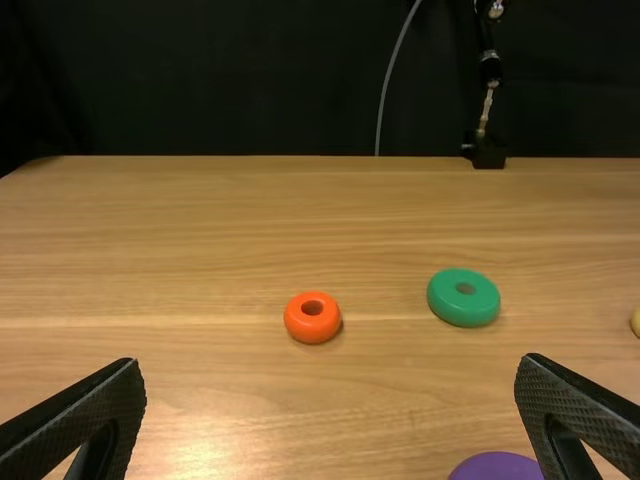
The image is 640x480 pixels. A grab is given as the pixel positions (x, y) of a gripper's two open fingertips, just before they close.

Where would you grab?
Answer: [[270, 324], [354, 324]]

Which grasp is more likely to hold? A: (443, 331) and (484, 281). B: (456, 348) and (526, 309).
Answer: A

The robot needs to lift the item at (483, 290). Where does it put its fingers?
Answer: [[414, 288], [512, 317]]

